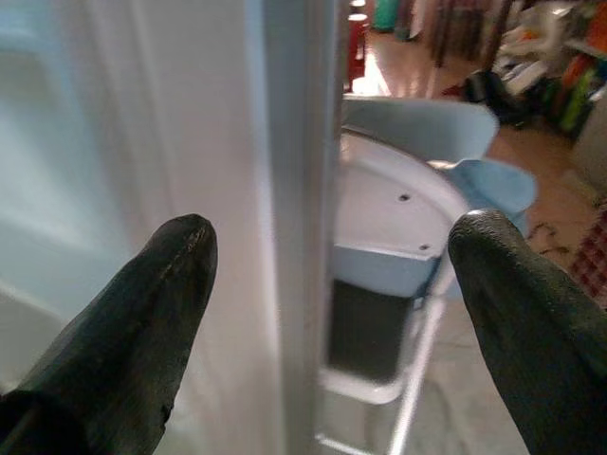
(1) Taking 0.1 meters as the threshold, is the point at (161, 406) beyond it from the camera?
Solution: No.
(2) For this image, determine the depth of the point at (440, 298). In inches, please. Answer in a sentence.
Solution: Along the camera's viewing axis, the point at (440, 298) is 17.2 inches out.
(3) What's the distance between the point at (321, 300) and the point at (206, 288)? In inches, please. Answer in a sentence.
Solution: The direct distance between the point at (321, 300) and the point at (206, 288) works out to 5.8 inches.
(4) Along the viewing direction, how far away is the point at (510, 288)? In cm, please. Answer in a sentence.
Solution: From where the picture was taken, the point at (510, 288) is about 7.4 centimeters away.
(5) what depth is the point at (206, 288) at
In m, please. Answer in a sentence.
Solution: The point at (206, 288) is at a depth of 0.090 meters.
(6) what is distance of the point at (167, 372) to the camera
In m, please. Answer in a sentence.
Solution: The point at (167, 372) lies at roughly 0.071 meters from the camera.
